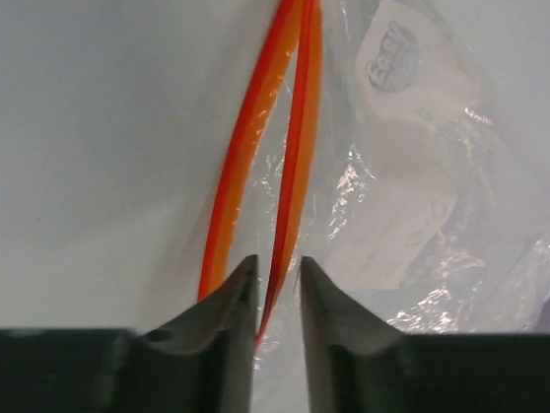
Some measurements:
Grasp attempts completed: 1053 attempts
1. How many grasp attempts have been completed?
1053 attempts
2. what is distance of the zip-top bag at pixel x=425, y=188 to the camera
Report lengths in meters. Roughly is fine. Answer in a sentence.
It's roughly 0.27 m from the lens.
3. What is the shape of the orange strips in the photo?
The orange strips are long, narrow and gently curved.
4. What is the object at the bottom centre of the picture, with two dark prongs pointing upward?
The gripper's fingers
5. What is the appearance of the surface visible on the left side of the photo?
A plain, pale grey surface
